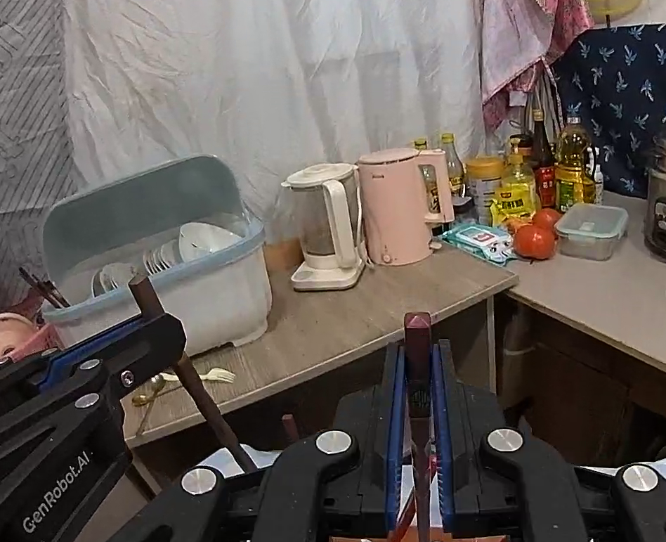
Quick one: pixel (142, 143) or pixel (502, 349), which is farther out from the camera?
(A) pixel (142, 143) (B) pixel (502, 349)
(B)
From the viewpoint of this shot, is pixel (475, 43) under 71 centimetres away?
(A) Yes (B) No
(B)
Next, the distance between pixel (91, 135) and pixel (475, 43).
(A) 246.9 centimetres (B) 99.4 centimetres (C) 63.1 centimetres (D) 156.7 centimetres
(B)
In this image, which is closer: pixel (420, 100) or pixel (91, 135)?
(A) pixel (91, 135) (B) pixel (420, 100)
(A)
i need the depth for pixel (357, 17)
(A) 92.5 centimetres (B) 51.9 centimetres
(A)
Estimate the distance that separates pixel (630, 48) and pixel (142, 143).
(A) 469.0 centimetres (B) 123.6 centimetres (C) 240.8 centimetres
(B)
